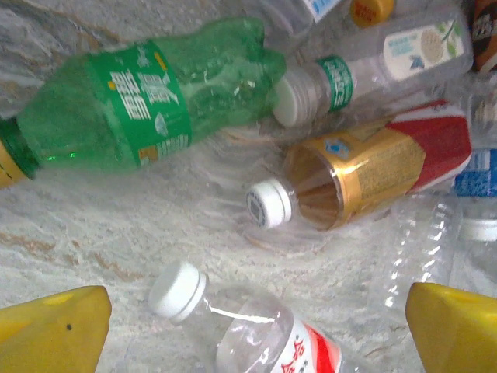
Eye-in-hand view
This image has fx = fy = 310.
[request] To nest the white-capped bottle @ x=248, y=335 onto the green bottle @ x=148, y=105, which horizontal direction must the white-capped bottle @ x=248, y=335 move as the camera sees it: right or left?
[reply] Left.
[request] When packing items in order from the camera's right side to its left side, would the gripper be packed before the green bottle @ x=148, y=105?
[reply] Yes.
